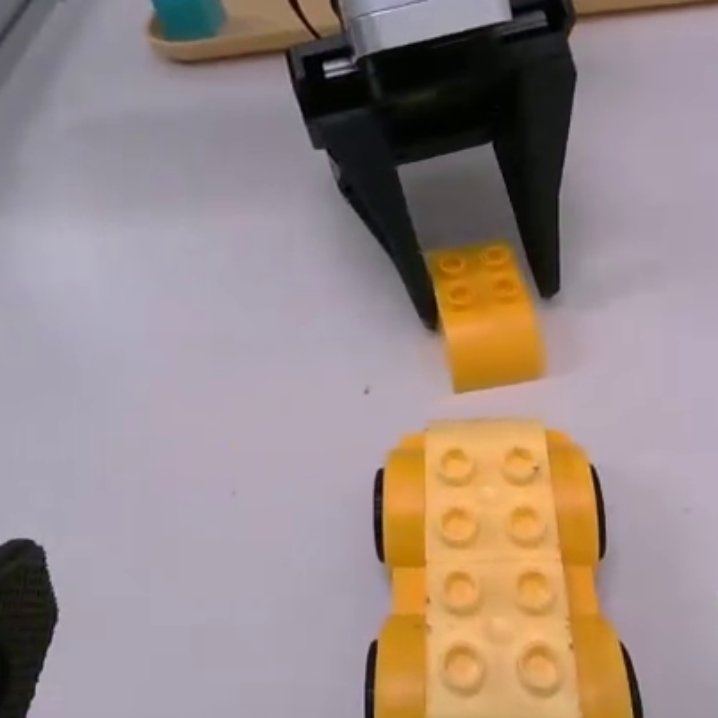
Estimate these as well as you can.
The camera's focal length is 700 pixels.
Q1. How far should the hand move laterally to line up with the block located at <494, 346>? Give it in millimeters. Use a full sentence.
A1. The left-right offset of the block located at <494, 346> with respect to the end effector is 37 mm to the right.

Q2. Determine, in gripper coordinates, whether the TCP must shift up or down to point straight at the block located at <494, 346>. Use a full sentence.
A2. In gripper coordinates, the vertical direction toward the block located at <494, 346> is down.

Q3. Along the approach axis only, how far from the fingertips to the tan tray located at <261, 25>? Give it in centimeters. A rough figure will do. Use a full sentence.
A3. The tan tray located at <261, 25> lies ahead of the gripper tips, along the gripper axis, by 40 cm.

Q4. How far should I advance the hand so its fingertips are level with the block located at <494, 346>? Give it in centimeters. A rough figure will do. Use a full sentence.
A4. The approach depth from the fingertips to the block located at <494, 346> is about 14 cm.

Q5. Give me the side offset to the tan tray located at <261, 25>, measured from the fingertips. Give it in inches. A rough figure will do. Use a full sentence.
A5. The off-center distance of the tan tray located at <261, 25> from the gripper centerline is 3 in to the left.

